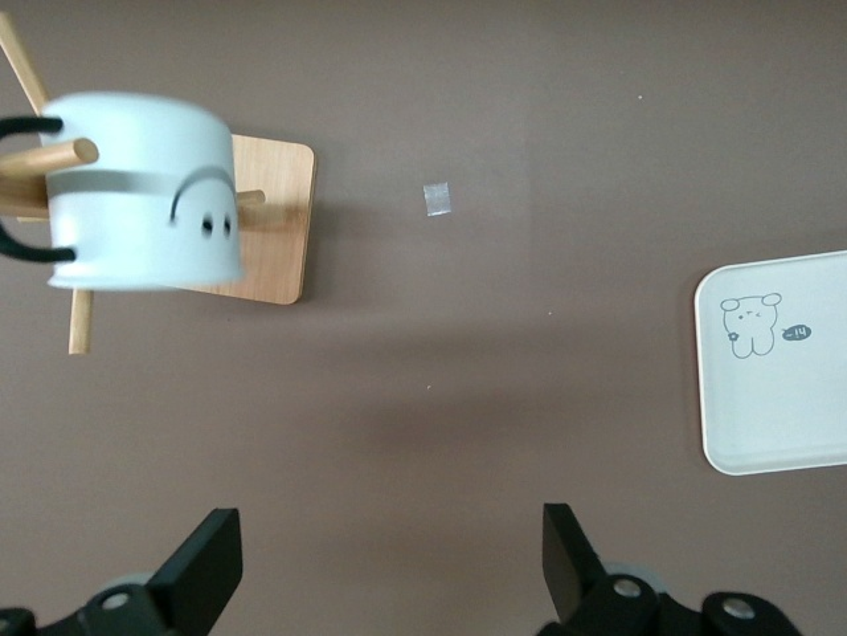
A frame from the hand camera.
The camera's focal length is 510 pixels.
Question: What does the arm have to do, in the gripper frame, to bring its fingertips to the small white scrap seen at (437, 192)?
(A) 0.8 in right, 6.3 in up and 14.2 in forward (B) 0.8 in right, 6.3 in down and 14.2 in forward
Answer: (A) 0.8 in right, 6.3 in up and 14.2 in forward

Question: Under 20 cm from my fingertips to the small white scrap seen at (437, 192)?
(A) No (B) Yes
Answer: (A) No

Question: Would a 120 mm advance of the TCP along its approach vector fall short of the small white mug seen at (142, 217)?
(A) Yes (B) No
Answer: (B) No

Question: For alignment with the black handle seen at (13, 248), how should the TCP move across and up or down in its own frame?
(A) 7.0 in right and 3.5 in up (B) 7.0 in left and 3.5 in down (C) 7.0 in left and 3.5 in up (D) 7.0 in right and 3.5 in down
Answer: (C) 7.0 in left and 3.5 in up

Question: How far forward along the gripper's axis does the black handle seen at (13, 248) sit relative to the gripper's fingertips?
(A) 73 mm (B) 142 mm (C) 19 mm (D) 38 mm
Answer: (A) 73 mm

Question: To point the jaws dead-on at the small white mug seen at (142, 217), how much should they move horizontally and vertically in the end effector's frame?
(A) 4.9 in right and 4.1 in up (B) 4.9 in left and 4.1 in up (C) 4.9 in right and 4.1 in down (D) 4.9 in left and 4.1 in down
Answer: (B) 4.9 in left and 4.1 in up

